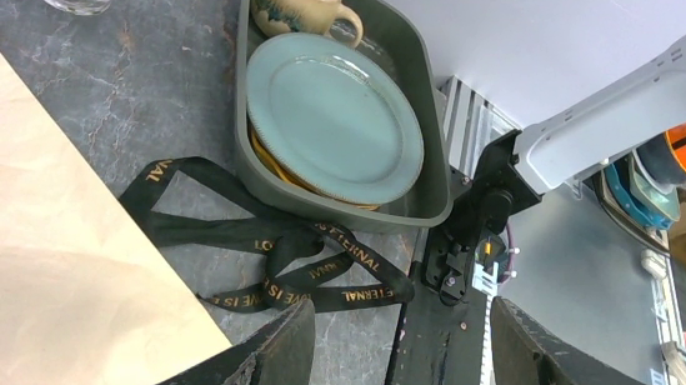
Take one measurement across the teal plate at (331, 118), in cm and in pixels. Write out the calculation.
True span ~ 21.7 cm
Edge pixels: (250, 57), (416, 178)
Span in pixels = sqrt((416 - 250)**2 + (178 - 57)**2) = 205 px
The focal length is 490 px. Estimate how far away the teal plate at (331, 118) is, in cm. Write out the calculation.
Distance from the camera = focal length * true span / span in pixels = 490 * 21.7 / 205 = 51.9 cm
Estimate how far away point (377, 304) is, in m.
0.518
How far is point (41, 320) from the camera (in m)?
0.342
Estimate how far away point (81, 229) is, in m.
0.381
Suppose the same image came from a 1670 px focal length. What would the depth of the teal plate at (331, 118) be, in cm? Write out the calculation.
Distance from the camera = focal length * true span / span in pixels = 1670 * 21.7 / 205 = 176.8 cm
